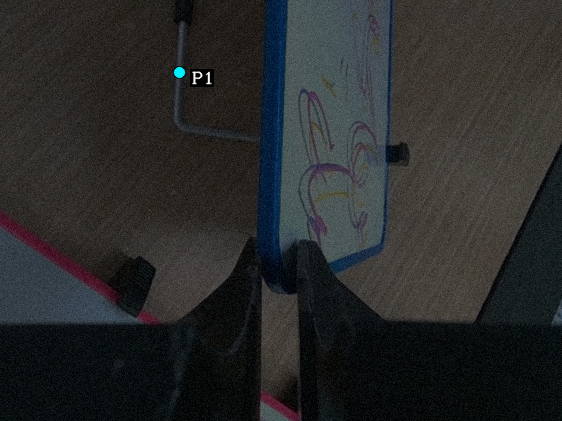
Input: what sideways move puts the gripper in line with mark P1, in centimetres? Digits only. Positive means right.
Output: -6
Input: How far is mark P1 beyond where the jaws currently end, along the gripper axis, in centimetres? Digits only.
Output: 15
